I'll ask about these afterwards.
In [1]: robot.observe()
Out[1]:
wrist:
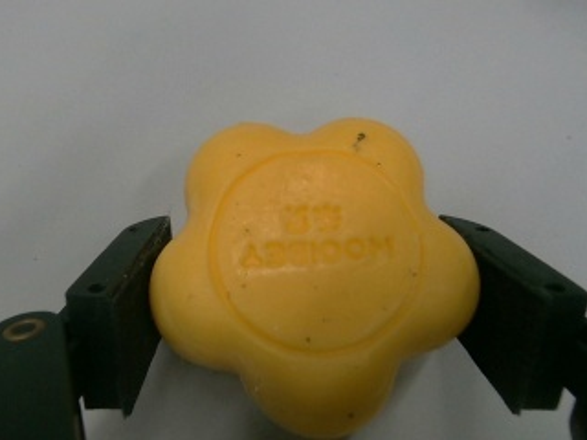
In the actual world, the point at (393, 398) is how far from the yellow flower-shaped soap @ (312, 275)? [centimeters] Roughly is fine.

Roughly 5cm.

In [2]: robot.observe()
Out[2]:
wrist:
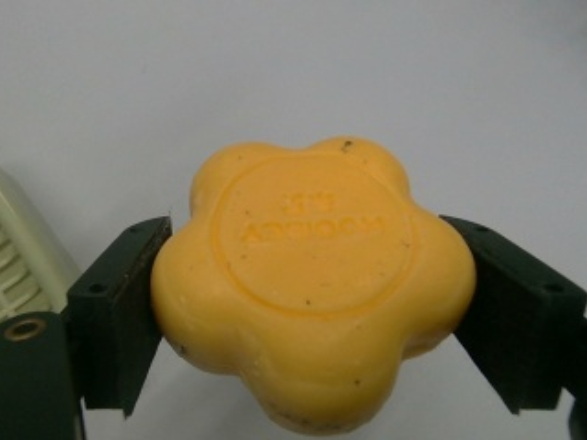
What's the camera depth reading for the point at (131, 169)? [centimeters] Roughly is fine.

Roughly 19cm.

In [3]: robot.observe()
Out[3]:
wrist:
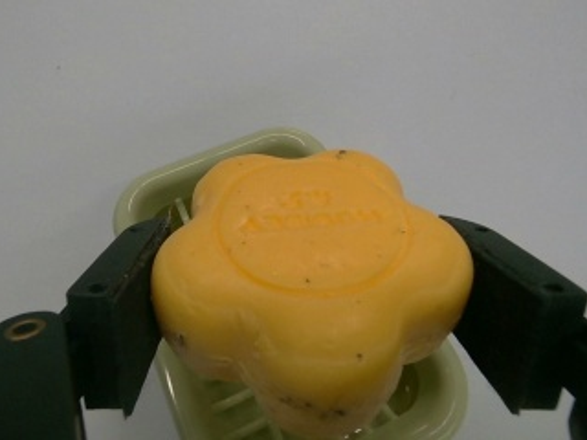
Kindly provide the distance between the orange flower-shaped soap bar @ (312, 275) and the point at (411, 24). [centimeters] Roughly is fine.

Roughly 22cm.

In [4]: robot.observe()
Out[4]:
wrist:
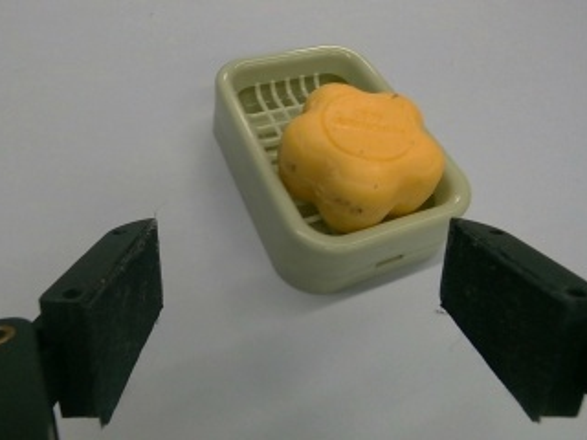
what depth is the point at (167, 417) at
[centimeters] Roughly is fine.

Roughly 14cm.

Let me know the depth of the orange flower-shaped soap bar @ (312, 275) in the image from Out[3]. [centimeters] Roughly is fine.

Roughly 7cm.

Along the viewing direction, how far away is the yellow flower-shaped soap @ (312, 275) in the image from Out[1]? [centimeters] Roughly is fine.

Roughly 6cm.

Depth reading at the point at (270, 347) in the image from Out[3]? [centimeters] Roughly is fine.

Roughly 6cm.

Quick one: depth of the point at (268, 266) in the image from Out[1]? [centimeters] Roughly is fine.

Roughly 6cm.

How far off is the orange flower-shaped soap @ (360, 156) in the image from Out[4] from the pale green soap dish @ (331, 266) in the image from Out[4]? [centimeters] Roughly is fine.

Roughly 4cm.

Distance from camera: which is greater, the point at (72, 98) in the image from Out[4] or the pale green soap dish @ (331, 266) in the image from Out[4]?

The point at (72, 98) in the image from Out[4].

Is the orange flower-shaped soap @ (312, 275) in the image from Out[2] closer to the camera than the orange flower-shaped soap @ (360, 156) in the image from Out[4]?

Yes.

